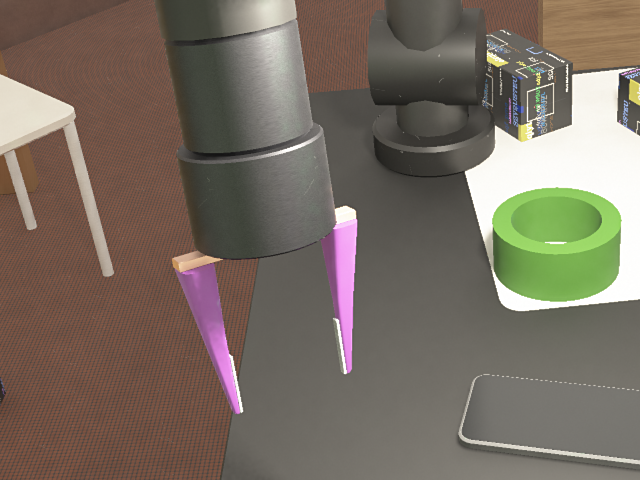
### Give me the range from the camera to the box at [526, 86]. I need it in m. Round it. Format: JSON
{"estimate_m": 1.1}

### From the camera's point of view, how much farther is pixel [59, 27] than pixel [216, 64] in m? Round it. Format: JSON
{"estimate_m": 3.8}

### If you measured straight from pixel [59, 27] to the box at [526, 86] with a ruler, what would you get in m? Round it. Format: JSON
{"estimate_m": 3.5}

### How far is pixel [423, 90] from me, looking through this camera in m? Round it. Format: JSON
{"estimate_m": 1.1}

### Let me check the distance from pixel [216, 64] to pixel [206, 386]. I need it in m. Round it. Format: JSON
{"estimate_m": 1.8}

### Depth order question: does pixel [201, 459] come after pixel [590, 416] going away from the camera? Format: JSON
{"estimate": true}

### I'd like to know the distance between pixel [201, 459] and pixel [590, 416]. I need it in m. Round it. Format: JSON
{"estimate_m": 1.4}

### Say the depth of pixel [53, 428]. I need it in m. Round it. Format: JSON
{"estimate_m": 2.2}

